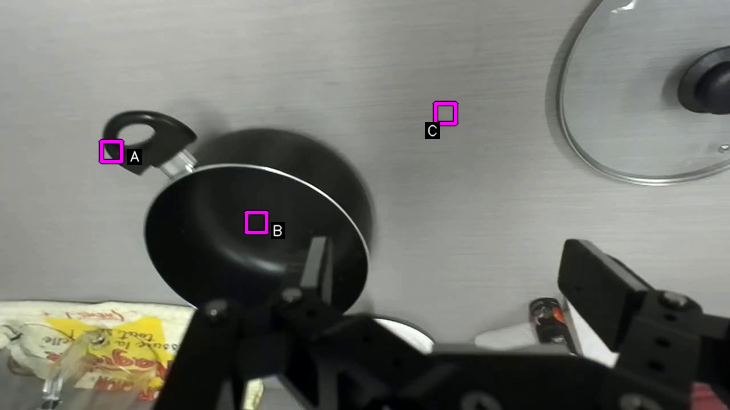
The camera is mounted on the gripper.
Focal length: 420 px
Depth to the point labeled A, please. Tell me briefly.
Maybe 38.4 cm.
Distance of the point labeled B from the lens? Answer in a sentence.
I'd estimate 54.9 cm.
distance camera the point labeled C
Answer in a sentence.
That's 44.2 cm.
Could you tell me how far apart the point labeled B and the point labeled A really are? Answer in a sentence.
It's about 20.1 cm.
